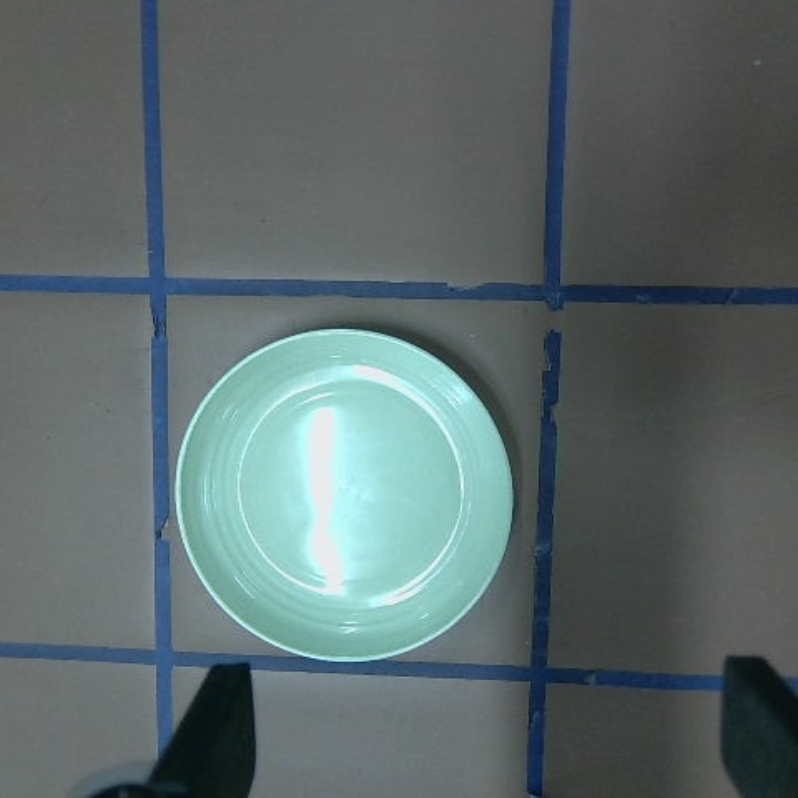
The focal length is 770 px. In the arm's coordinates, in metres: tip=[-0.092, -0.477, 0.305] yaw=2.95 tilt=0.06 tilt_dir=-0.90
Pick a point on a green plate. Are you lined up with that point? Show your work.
Green plate: pixel (341, 494)
Going straight down, the gripper lands at: (470, 456)
Offset right in the image ≈ -0.081 m
Offset up in the image ≈ -0.023 m
Image right, in the arm's axes = (cos(yaw), sin(yaw)) = (cos(2.95), sin(2.95)) = (-0.982, 0.190)
Image up, in the arm's axes = (-sin(yaw), cos(yaw)) = (-0.190, -0.982)
Move = offset right × image right + offset up × image up = -0.081 × (-0.982, 0.190) + (-0.023) × (-0.190, -0.982) = (0.084, 0.007) m
New position = tip + move = (-0.092, -0.477) + (0.084, 0.007) = (-0.008, -0.470) m
Distance to move = √(0.084² + 0.007²) = 0.084 m
Lined up (within 0.02 m)? 0.084 ≥ 0.02, so no
